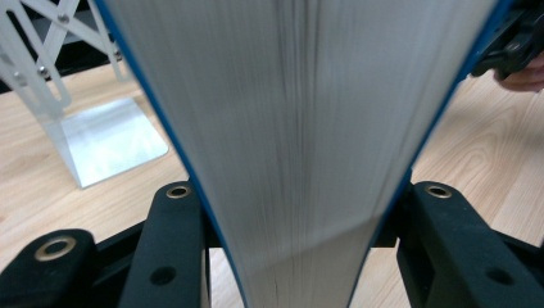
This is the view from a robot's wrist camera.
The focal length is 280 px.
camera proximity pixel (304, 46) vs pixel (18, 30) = pixel (304, 46)
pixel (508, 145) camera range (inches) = 11.4
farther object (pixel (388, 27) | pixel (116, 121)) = pixel (116, 121)
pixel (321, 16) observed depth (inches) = 1.5
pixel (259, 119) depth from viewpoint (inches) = 1.9
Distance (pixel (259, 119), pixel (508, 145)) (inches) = 13.7
